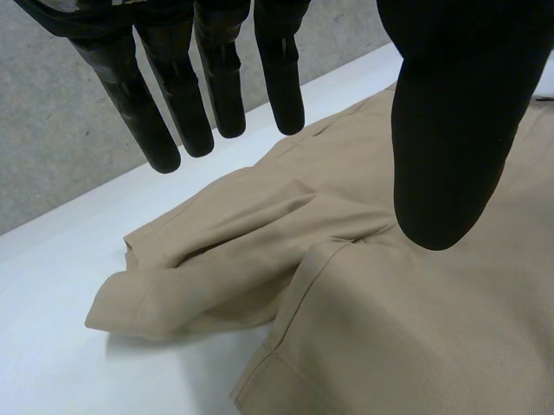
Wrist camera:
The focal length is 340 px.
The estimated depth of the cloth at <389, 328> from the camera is sixteen centimetres.
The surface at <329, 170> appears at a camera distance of thirty-four centimetres.
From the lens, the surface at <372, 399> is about fifteen centimetres away.
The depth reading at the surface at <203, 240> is twenty-eight centimetres.
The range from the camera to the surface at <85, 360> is twenty-six centimetres.
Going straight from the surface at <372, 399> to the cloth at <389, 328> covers three centimetres.
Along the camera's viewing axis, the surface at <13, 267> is forty-eight centimetres out.
